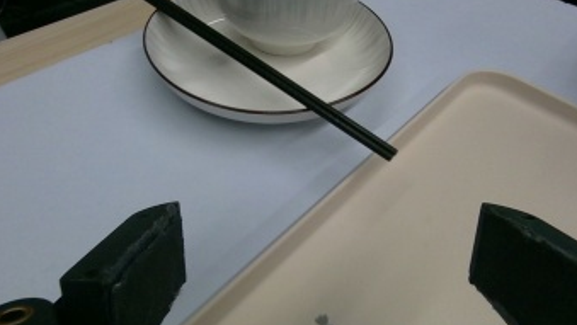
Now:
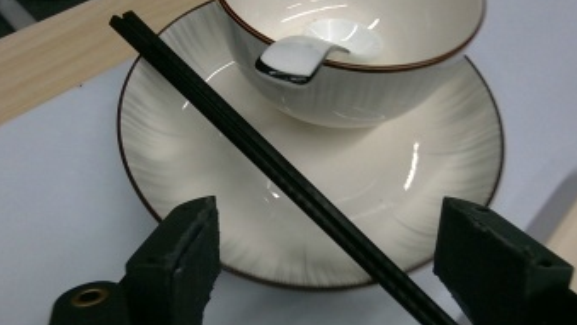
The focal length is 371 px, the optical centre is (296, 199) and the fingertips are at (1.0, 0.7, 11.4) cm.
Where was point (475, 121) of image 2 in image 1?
[377, 46]
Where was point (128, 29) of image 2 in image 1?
out of view
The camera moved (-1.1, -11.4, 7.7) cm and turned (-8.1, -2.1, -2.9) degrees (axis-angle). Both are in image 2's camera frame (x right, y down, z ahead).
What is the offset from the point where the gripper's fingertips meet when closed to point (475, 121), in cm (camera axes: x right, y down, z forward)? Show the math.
Same point in image 1: (377, 46)
Lens distortion: small
Without the rotation = (377, 46) rotated by (8.1, 2.1, 2.9) degrees = (408, -16)
Shift in y = -16 − 121 = -137 px
Pixels from centre = -16 − 199 = -215 px
Depth = (focal length × move down − pixels from centre × move ahead) / shift = (371 × (-11.4) − (-215) × 7.7) / (-137) = (-4229.4 − (-1655.5)) / (-137) = -2573.9 / (-137) = 18.8 cm
Right of the camera = (x − centre x) × depth / focal length = (475 − 296) × 18.8 / 371 = 9.1 cm
Down from the camera = (y − centre y) × depth / focal length = (121 − 199) × 18.8 / 371 = -4.0 cm
From the fingertips = (right, down, depth) − fingertips = (9.1, -4.0, 18.8) − (1.0, 0.7, 11.4) = (8.1, -4.7, 7.4) cm
If I closed now, would that point be between the fingertips? no
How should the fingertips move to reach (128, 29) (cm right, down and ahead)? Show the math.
Same point in image 1: out of view, so can't triangulate
Depth ≈ 17.8 cm
Right of the camera = (x − centre x) × depth / focal length = (128 − 296) × 17.8 / 371 = -8.1 cm
Down from the camera = (y − centre y) × depth / focal length = (29 − 199) × 17.8 / 371 = -8.2 cm
From the fingertips = (right, down, depth) − fingertips = (-8.1, -8.2, 17.8) − (1.0, 0.7, 11.4) = (-9.1, -8.9, 6.4) cm
If I closed now, would that point be between the fingertips? no
